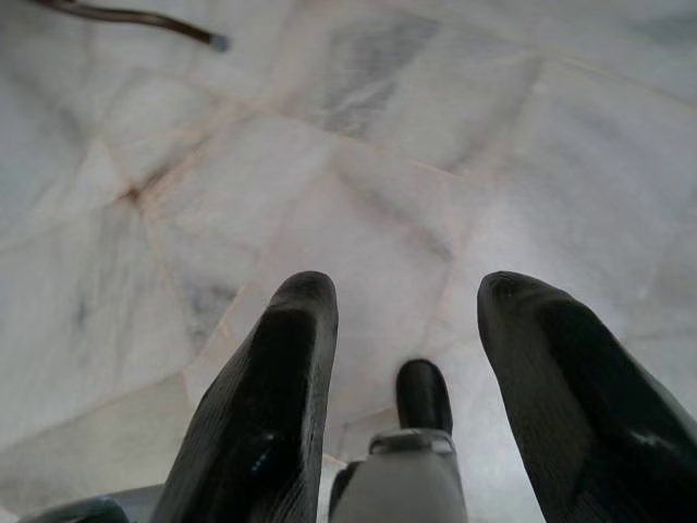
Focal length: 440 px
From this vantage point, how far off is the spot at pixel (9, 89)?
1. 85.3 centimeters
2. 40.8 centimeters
1. 85.3 centimeters
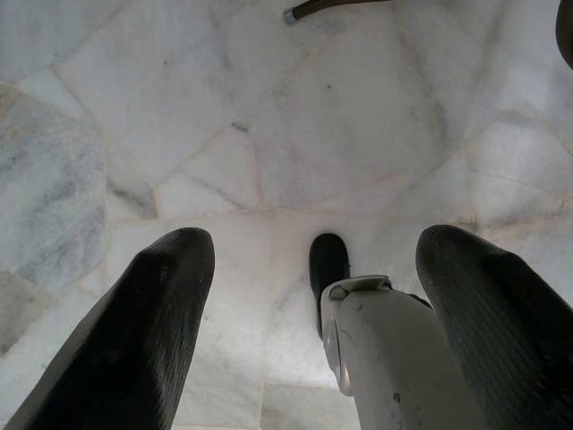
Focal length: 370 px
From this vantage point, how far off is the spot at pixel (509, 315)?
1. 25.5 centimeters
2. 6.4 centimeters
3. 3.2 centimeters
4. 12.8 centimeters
2. 6.4 centimeters
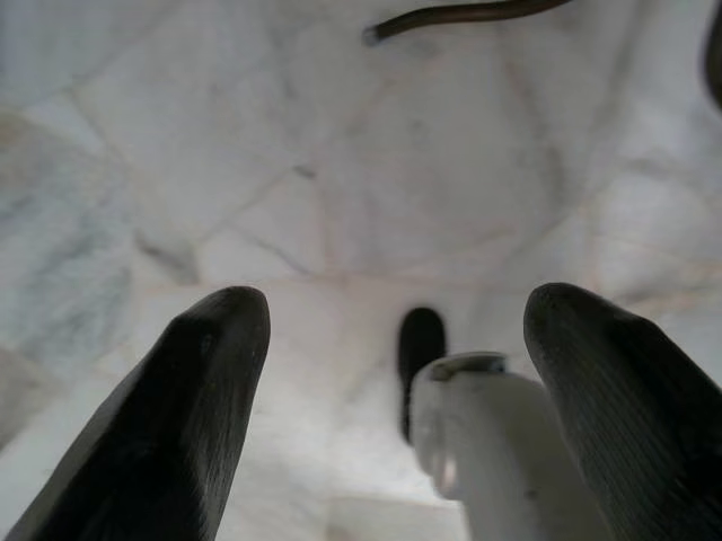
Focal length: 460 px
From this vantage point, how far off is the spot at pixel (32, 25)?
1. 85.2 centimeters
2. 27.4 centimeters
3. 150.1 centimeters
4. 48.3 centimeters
1. 85.2 centimeters
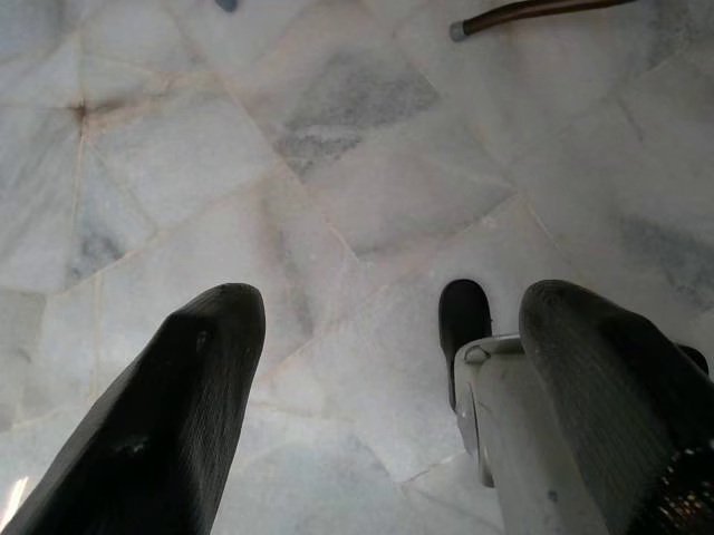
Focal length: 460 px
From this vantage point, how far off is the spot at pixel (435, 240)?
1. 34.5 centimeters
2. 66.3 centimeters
2. 66.3 centimeters
